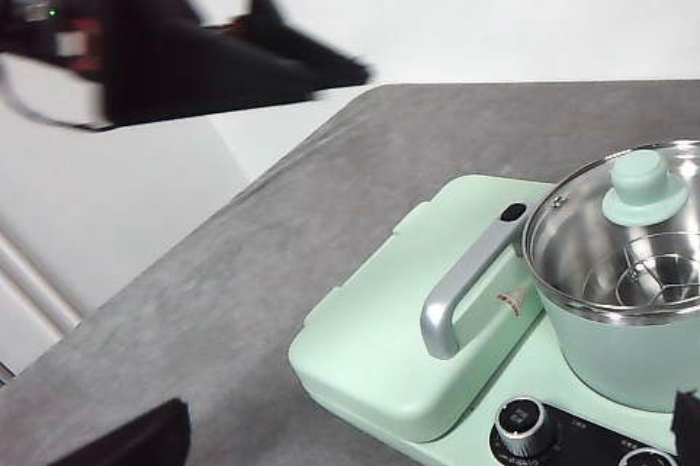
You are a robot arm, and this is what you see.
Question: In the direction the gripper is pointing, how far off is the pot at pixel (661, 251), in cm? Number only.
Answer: 26

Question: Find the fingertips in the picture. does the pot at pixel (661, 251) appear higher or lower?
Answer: higher

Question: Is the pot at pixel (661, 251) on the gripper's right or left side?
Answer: right

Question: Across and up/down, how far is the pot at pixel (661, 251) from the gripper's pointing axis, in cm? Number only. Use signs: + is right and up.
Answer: [14, -6]

